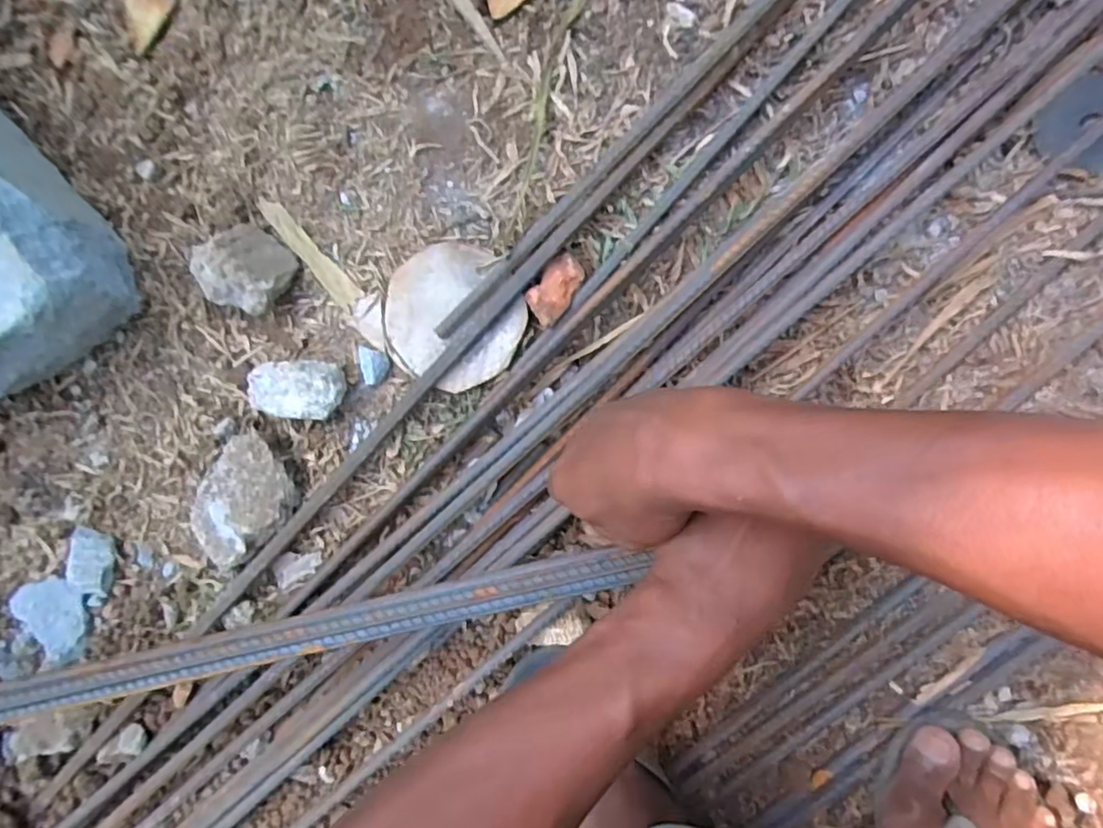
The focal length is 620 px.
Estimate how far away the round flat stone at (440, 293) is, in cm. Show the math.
Opposite edges: (455, 241), (455, 393)
True size ≈ 11.8 cm
Size in pixels = 393 − 241 = 152 px
Depth = focal length × true size ÷ size in pixels = 620 × 11.8 ÷ 152 = 48.1 cm
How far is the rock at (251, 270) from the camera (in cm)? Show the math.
Opposite edges: (198, 245), (265, 312)
True size ≈ 7.6 cm
Size in pixels = √((265 − 198)² + (312 − 245)²) = 95 px
Depth = focal length × true size ÷ size in pixels = 620 × 7.6 ÷ 95 = 49.6 cm
